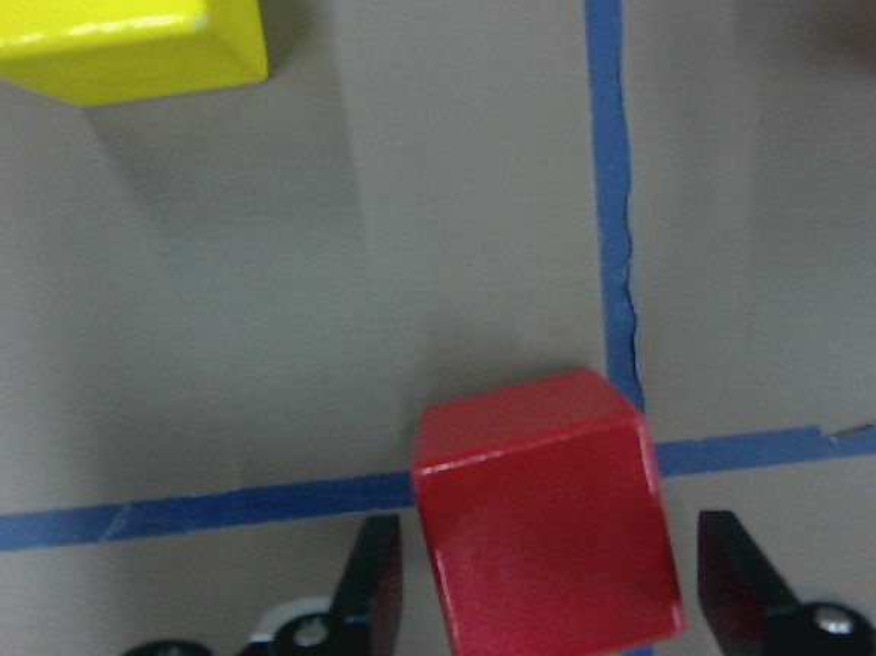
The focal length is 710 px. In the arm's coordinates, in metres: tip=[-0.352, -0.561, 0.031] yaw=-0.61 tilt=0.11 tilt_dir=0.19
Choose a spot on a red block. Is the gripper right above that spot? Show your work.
Red block: pixel (537, 484)
Going straight down, the gripper lands at: (546, 546)
Error right in the image ≈ -0.003 m
Error up in the image ≈ 0.018 m
Image right, in the arm's axes = (cos(yaw), sin(yaw)) = (cos(-0.61), sin(-0.61)) = (0.820, -0.573)
Image up, in the arm's axes = (-sin(yaw), cos(yaw)) = (0.573, 0.820)
Move = error right * image right + error up * image up = -0.003 * (0.820, -0.573) + 0.018 * (0.573, 0.820) = (0.008, 0.016) m
Goal = tip + move = (-0.352, -0.561) + (0.008, 0.016) = (-0.344, -0.545) m
Distance to move = sqrt(0.008^2 + 0.016^2) = 0.018 m
Lined up (within 0.02 m)? 0.018 < 0.02, so yes
